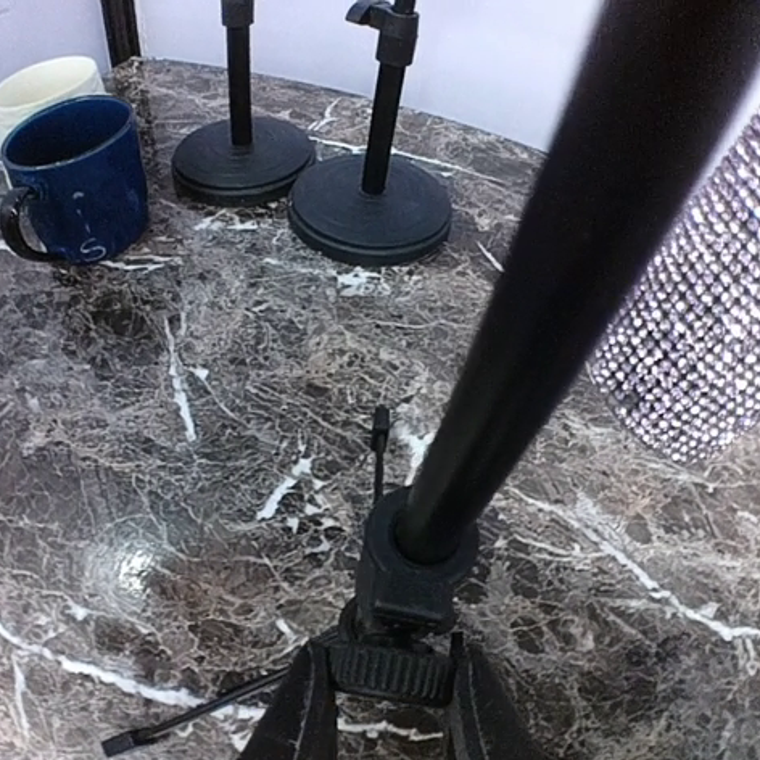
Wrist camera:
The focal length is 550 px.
> Should someone behind the camera, looking the same way, grab the blue mug with their left or right hand to avoid reaching across their body?
[a] right [b] left
b
> If the wrist camera were remounted upside down, on which side of the gripper would the blue mug show up in its photos, right or left?
[a] right [b] left
a
> Which edge of the photo, right or left, is the tripod stand at <640, 128> nearer to?
[a] right [b] left
a
